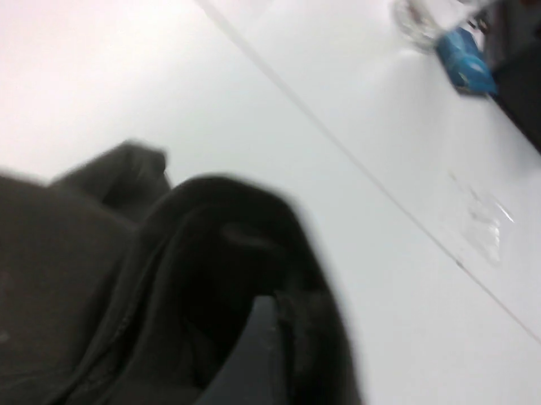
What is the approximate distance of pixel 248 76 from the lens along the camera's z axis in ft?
1.079

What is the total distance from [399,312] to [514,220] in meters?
0.257

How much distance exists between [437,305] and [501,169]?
0.841ft

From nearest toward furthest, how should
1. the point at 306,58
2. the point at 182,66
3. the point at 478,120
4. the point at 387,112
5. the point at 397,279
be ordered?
the point at 182,66 < the point at 397,279 < the point at 306,58 < the point at 387,112 < the point at 478,120

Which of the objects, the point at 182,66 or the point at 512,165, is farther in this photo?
the point at 512,165

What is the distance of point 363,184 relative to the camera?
1.187 ft

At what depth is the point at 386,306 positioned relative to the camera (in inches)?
12.58

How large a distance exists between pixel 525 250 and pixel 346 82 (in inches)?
9.87

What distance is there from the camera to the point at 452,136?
1.653ft

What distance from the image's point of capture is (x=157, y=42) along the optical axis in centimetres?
28.7

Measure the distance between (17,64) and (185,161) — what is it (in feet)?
0.293

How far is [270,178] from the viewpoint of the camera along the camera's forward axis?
0.301 meters

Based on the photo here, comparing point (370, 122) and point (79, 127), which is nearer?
point (79, 127)

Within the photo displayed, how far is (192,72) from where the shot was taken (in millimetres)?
296

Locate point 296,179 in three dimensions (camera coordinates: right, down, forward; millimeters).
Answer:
(16, -14, 316)

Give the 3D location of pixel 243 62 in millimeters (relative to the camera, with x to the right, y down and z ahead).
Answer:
(-17, -91, 331)

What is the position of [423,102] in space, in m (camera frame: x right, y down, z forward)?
(0.144, -0.095, 0.494)

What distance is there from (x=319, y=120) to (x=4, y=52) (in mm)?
206

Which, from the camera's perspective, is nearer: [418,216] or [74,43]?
[74,43]

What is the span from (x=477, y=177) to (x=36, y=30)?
1.345 feet

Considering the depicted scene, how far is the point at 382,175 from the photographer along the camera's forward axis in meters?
0.385

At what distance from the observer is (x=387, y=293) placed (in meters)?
0.326

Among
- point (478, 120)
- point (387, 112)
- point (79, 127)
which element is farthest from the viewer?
point (478, 120)
